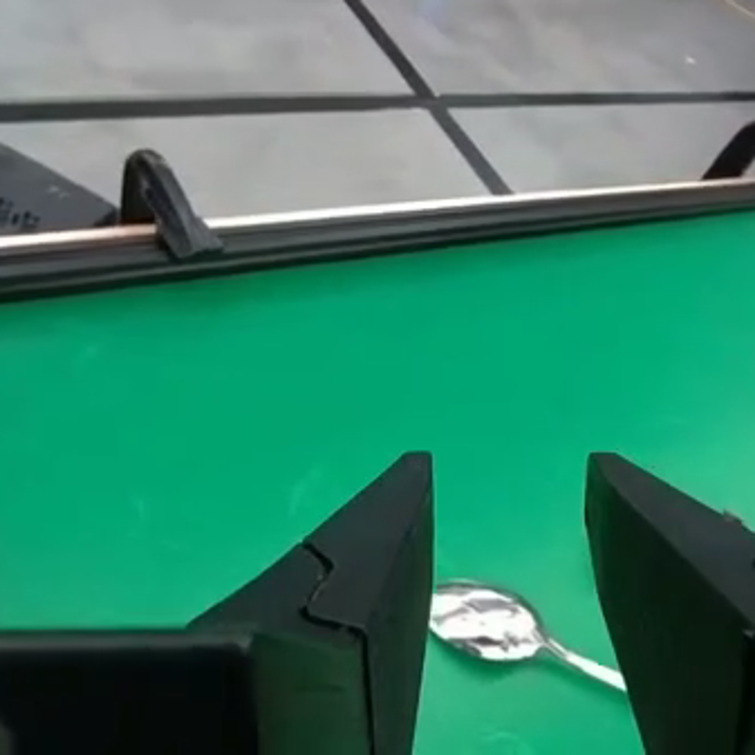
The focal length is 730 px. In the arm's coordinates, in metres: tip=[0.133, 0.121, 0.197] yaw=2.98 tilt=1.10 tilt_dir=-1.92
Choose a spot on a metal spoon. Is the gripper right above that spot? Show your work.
Metal spoon: pixel (485, 619)
Going straight down, the gripper lands: below the picture
Offset right in the picture ≈ 0.079 m
Offset up in the picture ≈ 0.064 m
Picture right, in the arm's axes = (cos(yaw), sin(yaw)) = (cos(2.98), sin(2.98)) = (-0.987, 0.161)
Picture up, in the arm's axes = (-sin(yaw), cos(yaw)) = (-0.161, -0.987)
Move = offset right * picture right + offset up * picture up = 0.079 * (-0.987, 0.161) + 0.064 * (-0.161, -0.987) = (-0.088, -0.050) m
Goal = tip + move = (0.133, 0.121) + (-0.088, -0.050) = (0.045, 0.071) m
Distance to move = sqrt((-0.088)^2 + (-0.050)^2) = 0.101 m
Lined up (within 0.02 m)? 0.101 >= 0.02, so no
